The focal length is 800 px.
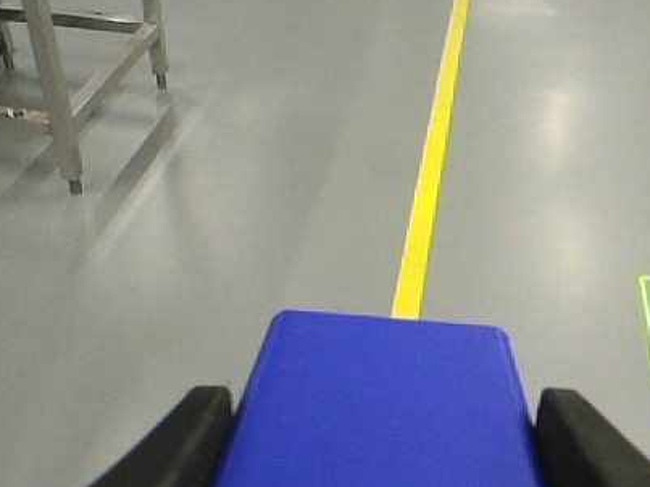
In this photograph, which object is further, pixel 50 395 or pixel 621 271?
pixel 621 271

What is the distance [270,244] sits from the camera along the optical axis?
1.797 m

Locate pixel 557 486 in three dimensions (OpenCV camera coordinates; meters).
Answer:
(0.035, 0.037, 0.118)

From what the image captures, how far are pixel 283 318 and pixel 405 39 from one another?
2.645 m

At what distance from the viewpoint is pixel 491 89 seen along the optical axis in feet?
7.954

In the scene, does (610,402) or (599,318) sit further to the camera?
(599,318)

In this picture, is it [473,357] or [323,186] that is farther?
[323,186]

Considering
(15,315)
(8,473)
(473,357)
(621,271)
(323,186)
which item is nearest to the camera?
(473,357)

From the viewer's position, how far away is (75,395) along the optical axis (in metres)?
1.450

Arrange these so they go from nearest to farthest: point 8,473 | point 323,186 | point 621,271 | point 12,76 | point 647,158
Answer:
point 8,473 → point 621,271 → point 323,186 → point 647,158 → point 12,76

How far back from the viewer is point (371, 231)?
6.053ft

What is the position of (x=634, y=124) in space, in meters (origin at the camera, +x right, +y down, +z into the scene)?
(0.898, -0.345, 2.271)

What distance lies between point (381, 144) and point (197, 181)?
1.647ft

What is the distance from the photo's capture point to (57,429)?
1392 mm

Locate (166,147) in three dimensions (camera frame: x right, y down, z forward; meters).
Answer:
(-0.407, -0.249, 2.117)

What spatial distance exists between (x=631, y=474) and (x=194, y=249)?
171.9cm

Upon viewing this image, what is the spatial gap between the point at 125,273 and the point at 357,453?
164.7cm

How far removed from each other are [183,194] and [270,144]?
30.7 cm

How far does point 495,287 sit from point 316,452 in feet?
5.273

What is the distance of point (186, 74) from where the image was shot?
2.453 metres

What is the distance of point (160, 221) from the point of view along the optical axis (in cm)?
186.3

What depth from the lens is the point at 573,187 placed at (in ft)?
6.557

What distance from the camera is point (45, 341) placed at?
5.116 ft
